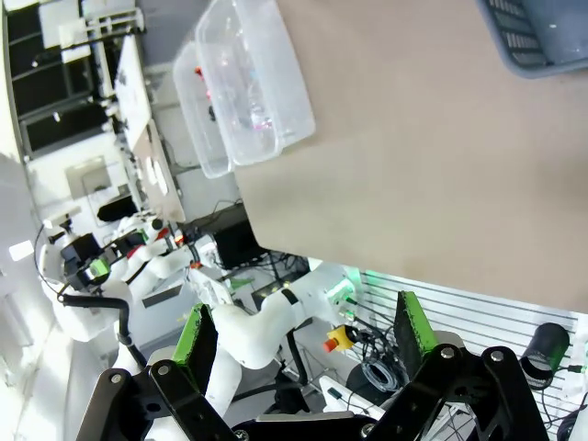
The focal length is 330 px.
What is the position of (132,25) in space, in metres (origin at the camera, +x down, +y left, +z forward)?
(-2.723, 2.183, 3.552)

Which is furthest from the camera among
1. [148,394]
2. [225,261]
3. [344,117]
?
[225,261]

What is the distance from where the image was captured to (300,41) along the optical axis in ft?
1.770

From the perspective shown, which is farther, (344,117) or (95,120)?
(95,120)

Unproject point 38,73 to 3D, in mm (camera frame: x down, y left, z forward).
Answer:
(-2244, 3759, 3465)

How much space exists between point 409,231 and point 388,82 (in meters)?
0.233

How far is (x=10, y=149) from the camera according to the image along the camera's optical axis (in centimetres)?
348.1

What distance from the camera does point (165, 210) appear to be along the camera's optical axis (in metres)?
2.214

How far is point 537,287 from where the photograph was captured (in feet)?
1.153

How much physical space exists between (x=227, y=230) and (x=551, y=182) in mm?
1842

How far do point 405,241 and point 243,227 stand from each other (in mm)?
1617

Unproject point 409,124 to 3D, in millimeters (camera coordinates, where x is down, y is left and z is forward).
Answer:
(-144, -161, 436)

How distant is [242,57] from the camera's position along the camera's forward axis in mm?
695

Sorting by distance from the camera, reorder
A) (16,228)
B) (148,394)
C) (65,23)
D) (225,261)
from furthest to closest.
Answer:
1. (16,228)
2. (65,23)
3. (225,261)
4. (148,394)

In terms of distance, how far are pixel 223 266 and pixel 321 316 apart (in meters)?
1.181

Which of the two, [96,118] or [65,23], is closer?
[65,23]

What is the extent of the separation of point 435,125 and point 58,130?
527.0 centimetres

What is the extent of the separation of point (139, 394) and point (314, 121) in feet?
1.875

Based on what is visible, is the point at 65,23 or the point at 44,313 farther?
the point at 44,313

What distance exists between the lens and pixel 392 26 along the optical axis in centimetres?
38.4

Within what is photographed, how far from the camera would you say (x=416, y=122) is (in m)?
0.423

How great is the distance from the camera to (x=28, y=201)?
3.947 metres

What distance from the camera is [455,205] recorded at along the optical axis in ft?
1.387
